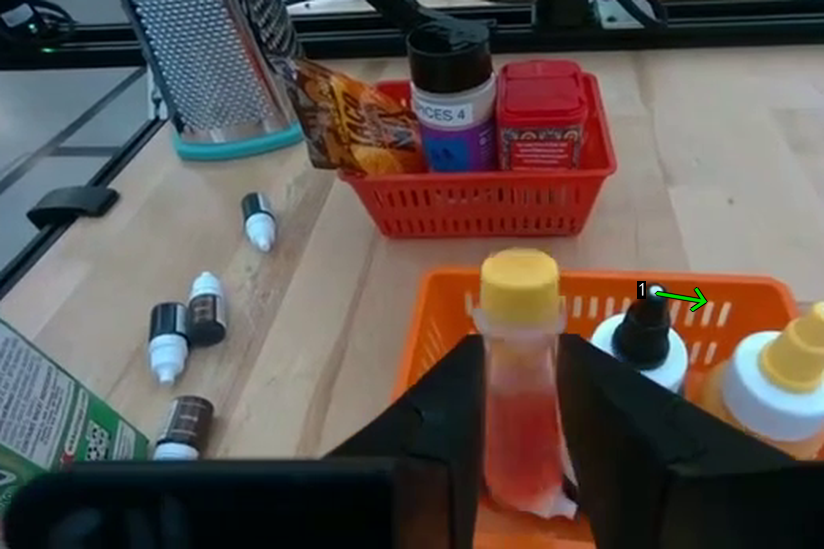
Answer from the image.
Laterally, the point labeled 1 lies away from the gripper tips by 3.5 inches to the right.
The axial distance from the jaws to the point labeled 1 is 4.0 inches.
